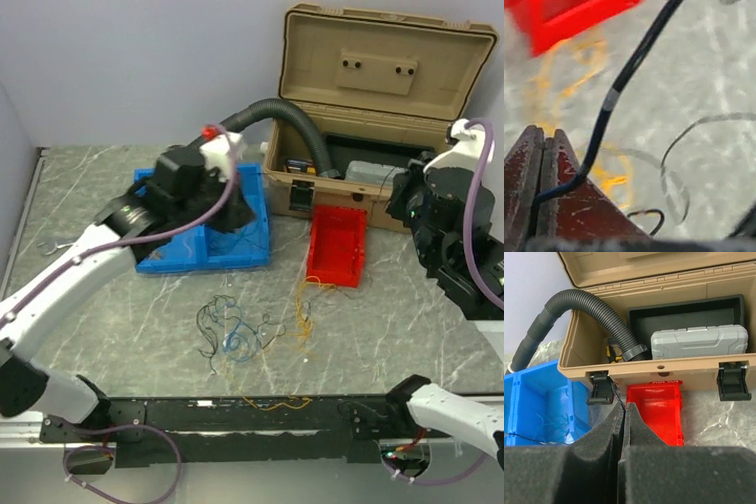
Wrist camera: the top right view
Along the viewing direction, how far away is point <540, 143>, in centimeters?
12.5 cm

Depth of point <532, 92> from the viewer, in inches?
17.4 in

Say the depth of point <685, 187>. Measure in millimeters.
512 mm

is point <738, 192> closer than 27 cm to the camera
no

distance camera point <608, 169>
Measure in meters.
0.473 m

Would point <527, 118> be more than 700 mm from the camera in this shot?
no

